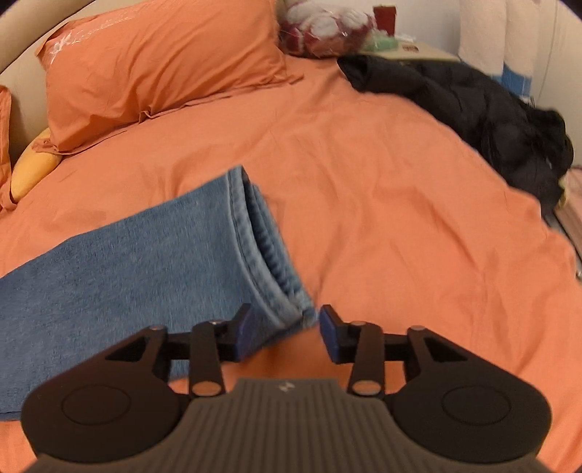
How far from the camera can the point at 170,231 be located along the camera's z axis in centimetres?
23.7

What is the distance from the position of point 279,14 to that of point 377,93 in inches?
17.29

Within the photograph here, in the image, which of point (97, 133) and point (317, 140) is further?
point (97, 133)

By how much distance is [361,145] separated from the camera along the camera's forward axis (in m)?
0.29

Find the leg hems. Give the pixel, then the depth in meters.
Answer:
(269, 247), 0.206 meters

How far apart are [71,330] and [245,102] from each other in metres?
0.41

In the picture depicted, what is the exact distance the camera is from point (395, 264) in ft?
0.65

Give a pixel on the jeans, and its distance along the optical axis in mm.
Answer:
(127, 262), 222 mm

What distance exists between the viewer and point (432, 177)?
25.1 centimetres

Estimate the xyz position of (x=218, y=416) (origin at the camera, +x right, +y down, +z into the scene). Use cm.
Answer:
(-1.4, 3.6, 4.6)

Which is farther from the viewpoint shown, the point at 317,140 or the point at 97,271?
the point at 317,140

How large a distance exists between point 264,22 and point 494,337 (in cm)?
66.5

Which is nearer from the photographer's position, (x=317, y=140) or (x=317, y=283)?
(x=317, y=283)

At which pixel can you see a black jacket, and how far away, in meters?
(472, 109), 0.443 meters

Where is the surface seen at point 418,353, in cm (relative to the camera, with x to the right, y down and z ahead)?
(3.8, 3.3, 6.7)

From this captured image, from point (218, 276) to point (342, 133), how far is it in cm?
23.1

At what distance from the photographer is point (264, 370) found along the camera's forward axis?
0.16 meters

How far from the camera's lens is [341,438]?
4.0 centimetres

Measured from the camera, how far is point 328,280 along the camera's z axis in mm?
199

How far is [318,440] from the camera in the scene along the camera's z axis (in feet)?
0.13
